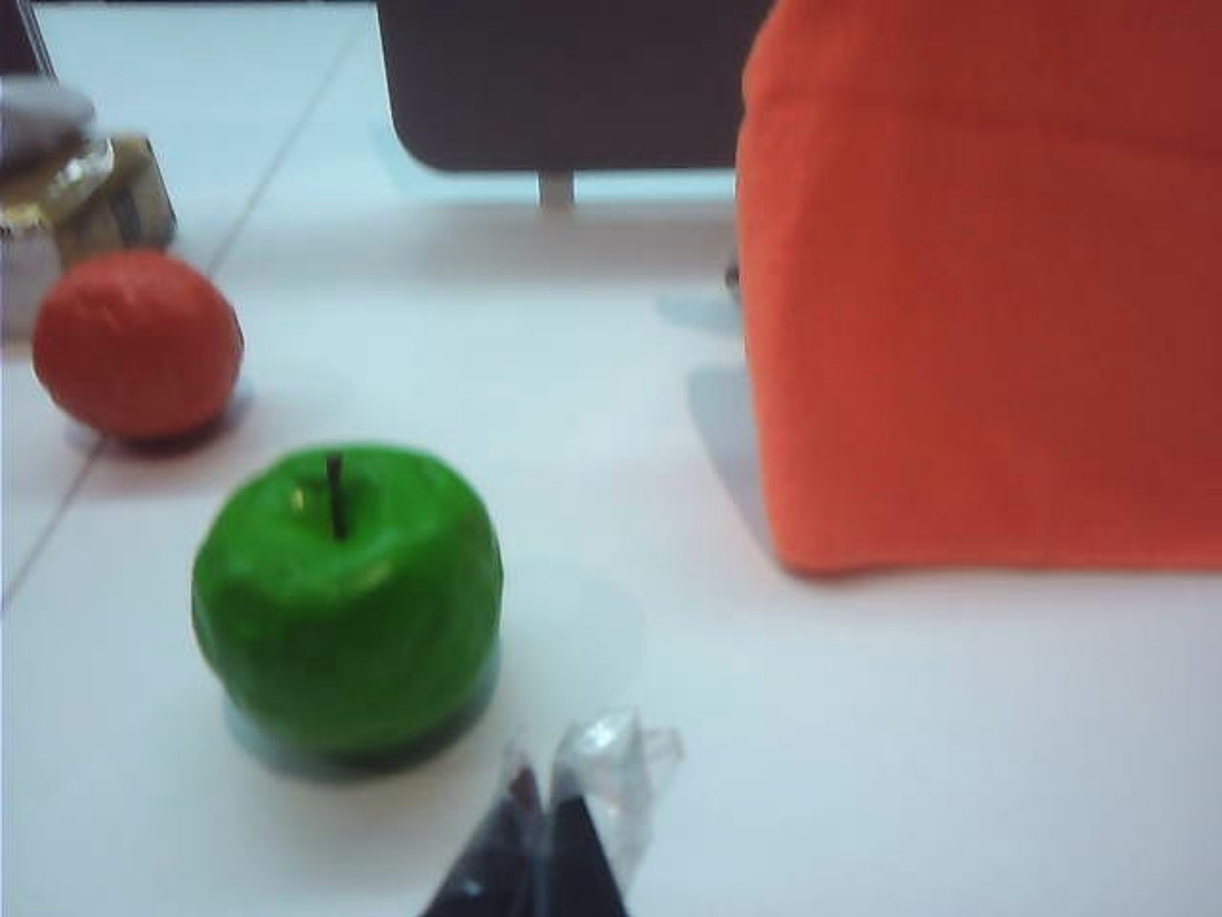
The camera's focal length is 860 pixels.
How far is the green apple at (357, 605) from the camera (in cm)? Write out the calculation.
Actual size ≈ 7.6 cm
Edge pixels: (191, 605), (501, 605)
Size in the image = 501 - 191 = 310 px
Distance = focal length * actual size / size in the image = 860 * 7.6 / 310 = 21.1 cm
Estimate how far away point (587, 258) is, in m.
0.52
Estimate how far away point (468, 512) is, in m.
0.23
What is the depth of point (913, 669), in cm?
27.4
